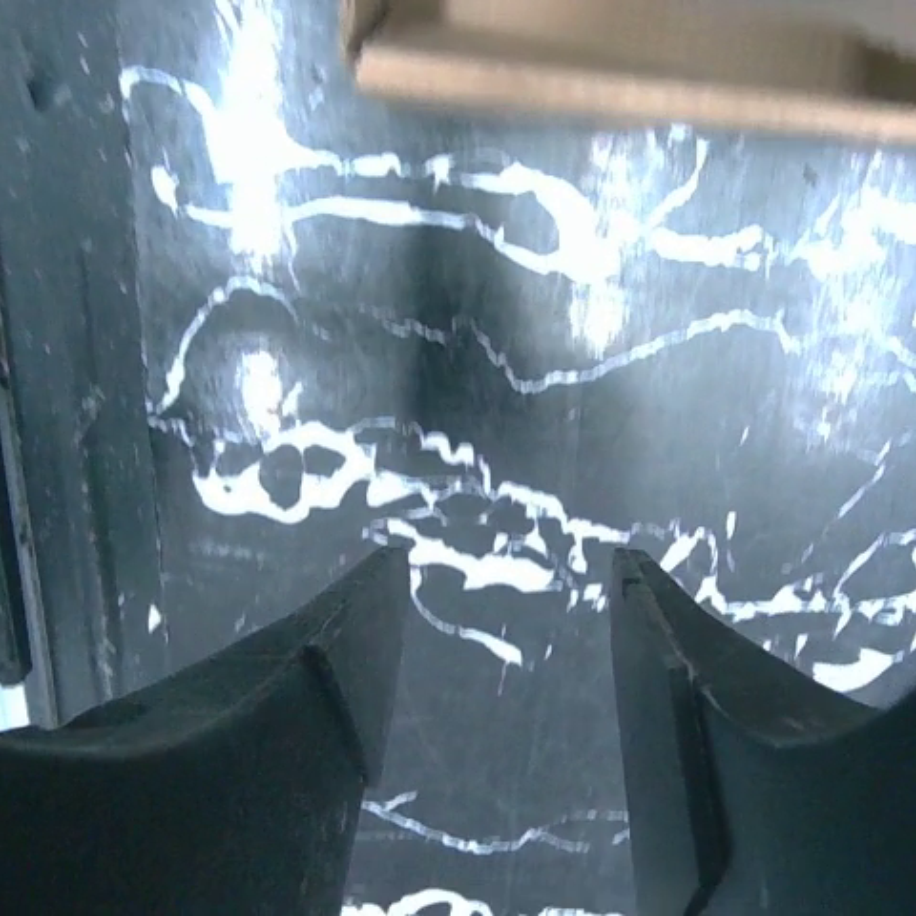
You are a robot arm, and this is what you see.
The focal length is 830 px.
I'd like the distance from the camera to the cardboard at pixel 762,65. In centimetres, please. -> 18.3 centimetres.
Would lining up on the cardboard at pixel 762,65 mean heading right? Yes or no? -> Yes.
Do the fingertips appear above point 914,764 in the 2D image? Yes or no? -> Yes.
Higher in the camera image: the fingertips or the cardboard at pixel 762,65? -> The cardboard at pixel 762,65.
